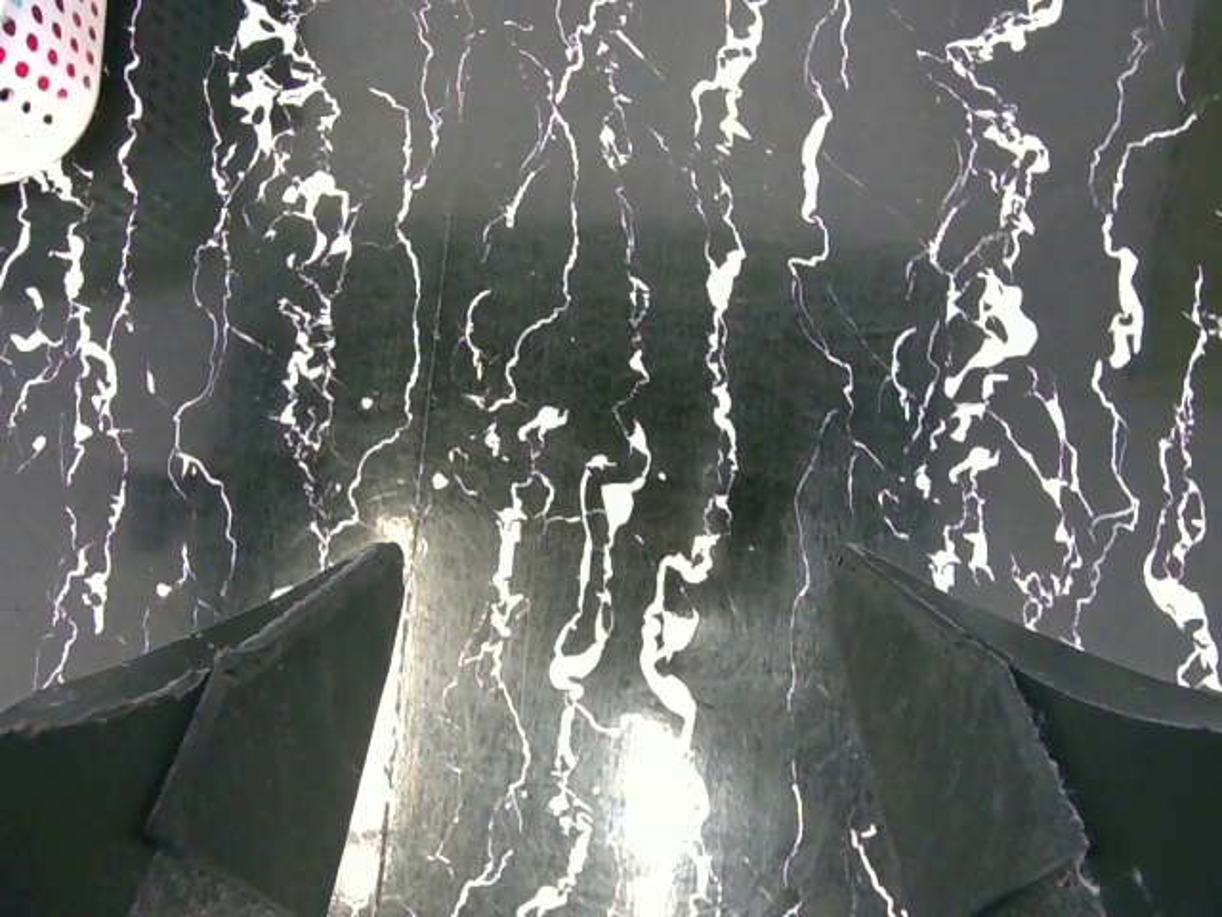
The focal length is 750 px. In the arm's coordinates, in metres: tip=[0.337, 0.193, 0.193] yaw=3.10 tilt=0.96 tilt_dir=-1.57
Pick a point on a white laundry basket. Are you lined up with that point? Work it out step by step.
White laundry basket: pixel (48, 37)
Spot straight below the gripper: (641, 547)
Gap right in the picture ≈ -0.233 m
Gap up in the picture ≈ 0.205 m
Picture right, in the arm's axes = (cos(yaw), sin(yaw)) = (cos(3.10), sin(3.10)) = (-0.999, 0.042)
Picture up, in the arm's axes = (-sin(yaw), cos(yaw)) = (-0.042, -0.999)
Move = gap right × picture right + gap up × picture up = -0.233 × (-0.999, 0.042) + 0.205 × (-0.042, -0.999) = (0.224, -0.215) m
New position = tip + move = (0.337, 0.193) + (0.224, -0.215) = (0.561, -0.022) m
Length of the move = √(0.224² + (-0.215)²) = 0.310 m
Lined up (within 0.02 m)? 0.310 ≥ 0.02, so no
